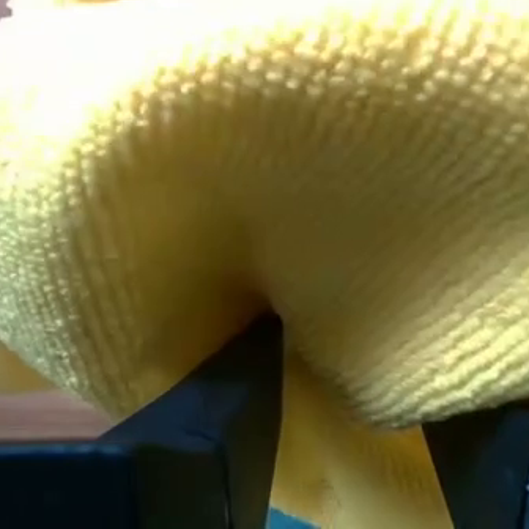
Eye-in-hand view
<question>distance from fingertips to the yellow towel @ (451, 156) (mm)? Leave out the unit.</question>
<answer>56</answer>
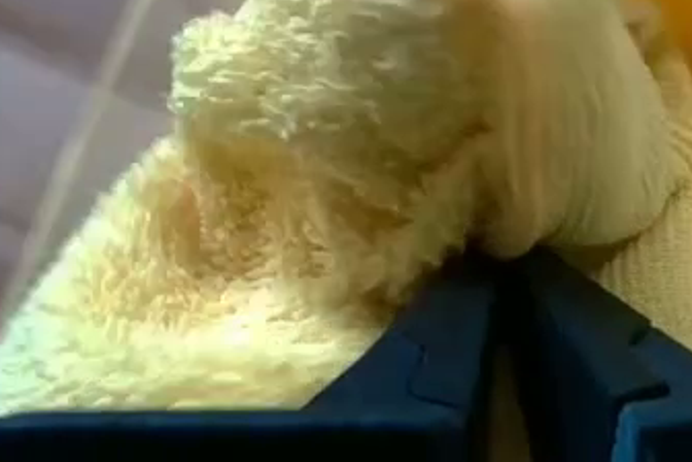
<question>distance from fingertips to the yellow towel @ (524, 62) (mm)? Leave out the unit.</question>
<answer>38</answer>
